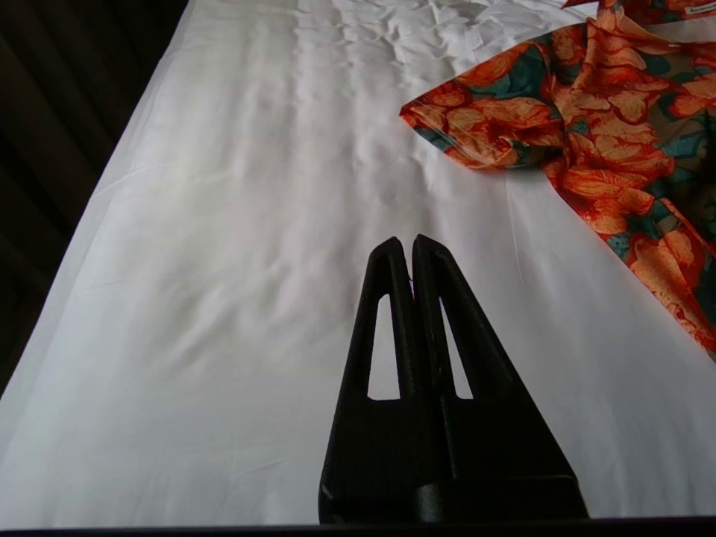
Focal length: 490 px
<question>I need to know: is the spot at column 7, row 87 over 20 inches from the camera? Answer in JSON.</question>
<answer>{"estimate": true}</answer>
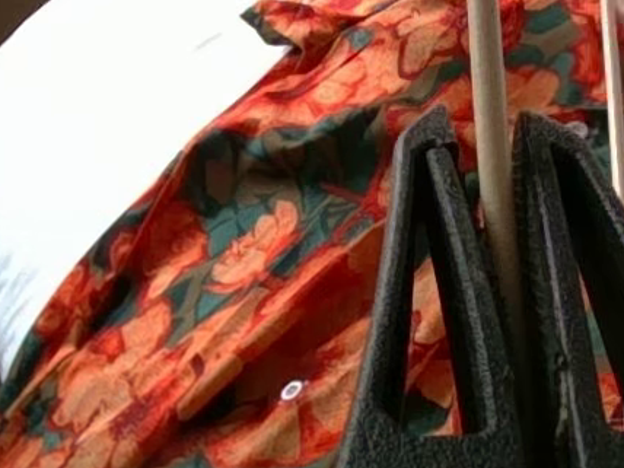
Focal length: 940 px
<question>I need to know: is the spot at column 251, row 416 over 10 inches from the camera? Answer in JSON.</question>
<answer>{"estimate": true}</answer>
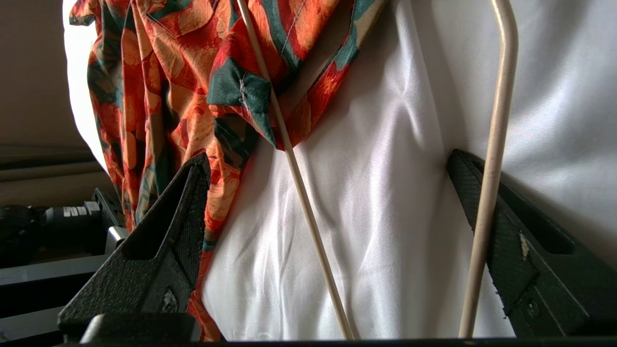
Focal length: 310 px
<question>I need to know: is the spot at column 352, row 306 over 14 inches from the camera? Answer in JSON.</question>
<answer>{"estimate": false}</answer>
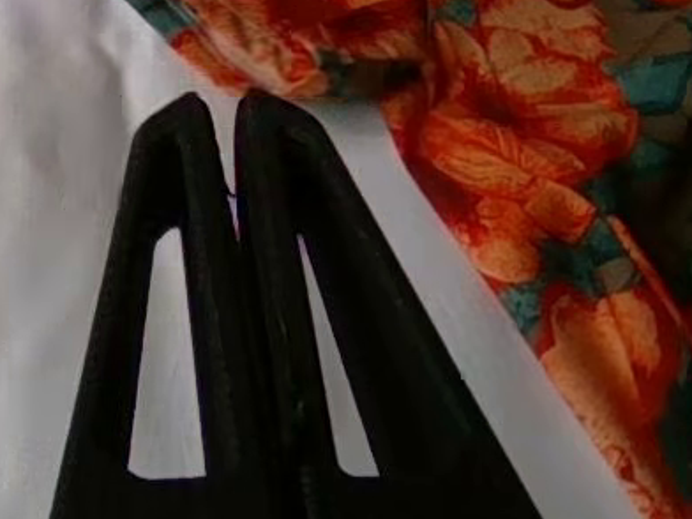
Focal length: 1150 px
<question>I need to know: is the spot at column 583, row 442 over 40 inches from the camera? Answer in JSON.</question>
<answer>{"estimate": false}</answer>
